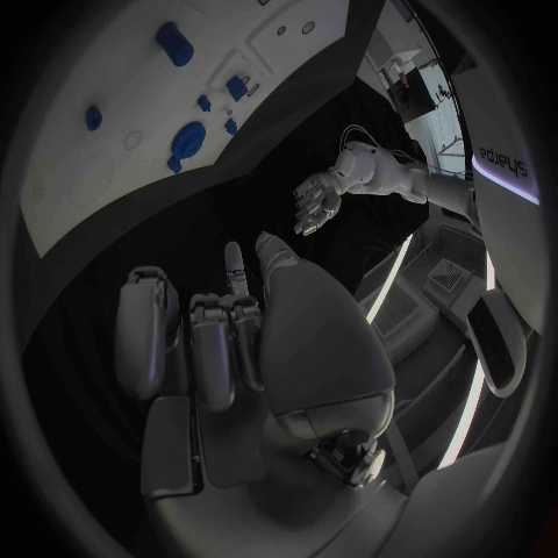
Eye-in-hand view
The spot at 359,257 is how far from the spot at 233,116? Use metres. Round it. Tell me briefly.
That's roughly 1.20 meters.
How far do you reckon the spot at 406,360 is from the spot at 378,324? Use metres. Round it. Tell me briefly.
About 0.67 meters apart.
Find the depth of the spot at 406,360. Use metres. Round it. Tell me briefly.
It's 1.71 meters away.
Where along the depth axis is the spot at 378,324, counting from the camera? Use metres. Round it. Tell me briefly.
It's 2.24 meters away.
